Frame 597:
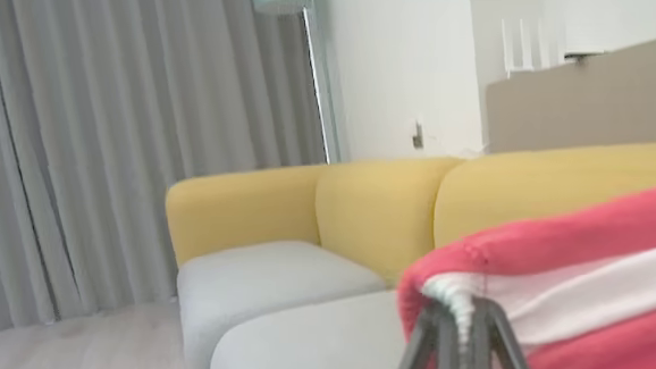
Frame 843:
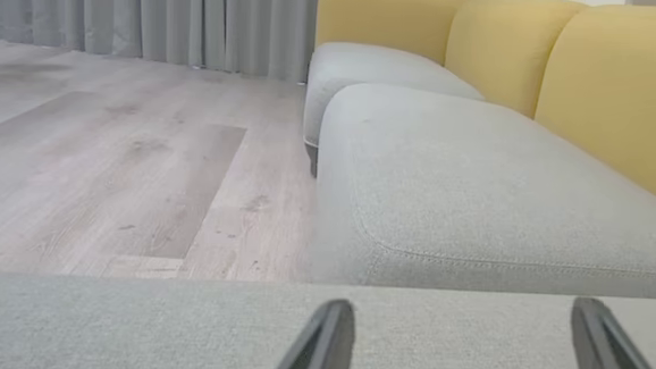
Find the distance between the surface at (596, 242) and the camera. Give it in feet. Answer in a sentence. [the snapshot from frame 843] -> I'd estimate 2.0 ft.
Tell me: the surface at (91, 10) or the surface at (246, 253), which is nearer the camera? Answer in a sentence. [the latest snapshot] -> The surface at (246, 253) is closer to the camera.
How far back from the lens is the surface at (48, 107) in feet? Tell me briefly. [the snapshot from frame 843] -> Looks like 7.5 ft.
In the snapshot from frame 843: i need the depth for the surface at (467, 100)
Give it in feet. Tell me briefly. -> Close to 4.8 ft.
